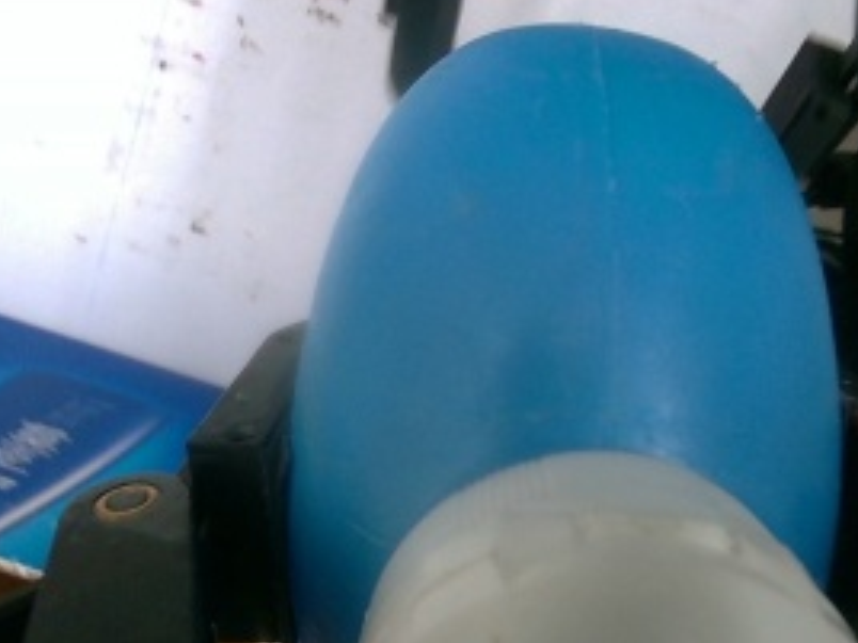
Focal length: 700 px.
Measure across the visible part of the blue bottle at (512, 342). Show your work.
Physical size ~ 6.1 cm
Edge pixels: (300, 395), (816, 268)
Apparent size = sqrt((816 - 300)**2 + (395 - 268)**2) = 531 px
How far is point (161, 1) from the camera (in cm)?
31.4
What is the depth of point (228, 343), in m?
0.35
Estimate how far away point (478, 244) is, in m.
0.07
